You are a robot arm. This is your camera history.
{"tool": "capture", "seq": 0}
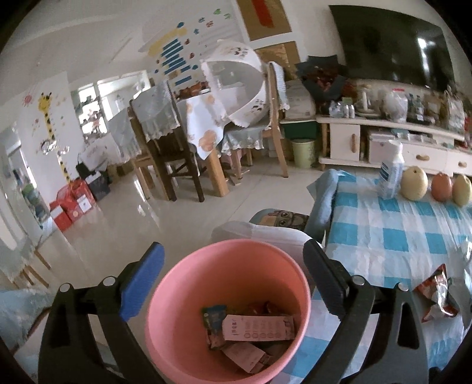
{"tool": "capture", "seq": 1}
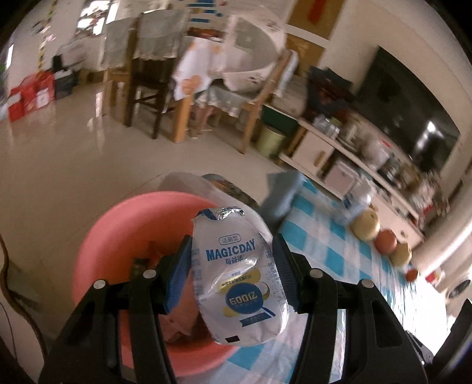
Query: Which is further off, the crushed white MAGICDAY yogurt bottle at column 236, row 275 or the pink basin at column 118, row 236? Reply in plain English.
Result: That would be the pink basin.
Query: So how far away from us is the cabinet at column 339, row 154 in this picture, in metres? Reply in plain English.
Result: The cabinet at column 339, row 154 sits about 1.234 m away.
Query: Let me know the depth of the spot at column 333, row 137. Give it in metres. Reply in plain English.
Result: Its depth is about 1.162 m.
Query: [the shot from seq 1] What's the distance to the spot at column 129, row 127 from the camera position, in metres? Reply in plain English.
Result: 1.255 m, roughly.
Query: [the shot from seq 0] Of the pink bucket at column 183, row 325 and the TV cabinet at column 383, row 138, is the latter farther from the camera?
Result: yes
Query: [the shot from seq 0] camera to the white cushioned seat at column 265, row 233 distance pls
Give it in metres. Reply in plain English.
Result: I'd say 0.320 m.
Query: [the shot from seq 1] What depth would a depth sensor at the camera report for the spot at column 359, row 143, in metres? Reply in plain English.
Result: It's about 1.153 m away.
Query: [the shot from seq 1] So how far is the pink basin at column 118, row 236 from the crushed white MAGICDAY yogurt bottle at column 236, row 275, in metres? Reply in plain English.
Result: I get 0.192 m.
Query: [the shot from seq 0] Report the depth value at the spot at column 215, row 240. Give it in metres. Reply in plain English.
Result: 0.400 m from the camera.
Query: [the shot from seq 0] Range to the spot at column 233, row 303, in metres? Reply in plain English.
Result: Estimated at 0.334 m.
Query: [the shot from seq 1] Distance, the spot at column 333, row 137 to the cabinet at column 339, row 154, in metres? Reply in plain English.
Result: About 0.157 m, straight-line.
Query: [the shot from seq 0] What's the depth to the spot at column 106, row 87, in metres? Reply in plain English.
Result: The camera is 2.799 m from the spot at column 106, row 87.
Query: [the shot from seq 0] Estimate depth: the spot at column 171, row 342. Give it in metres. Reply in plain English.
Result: That's 0.172 m.
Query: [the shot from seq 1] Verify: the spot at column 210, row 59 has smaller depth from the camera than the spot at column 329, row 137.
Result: yes
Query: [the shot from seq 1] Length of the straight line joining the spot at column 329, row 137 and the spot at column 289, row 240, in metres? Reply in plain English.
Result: Around 1.153 m.
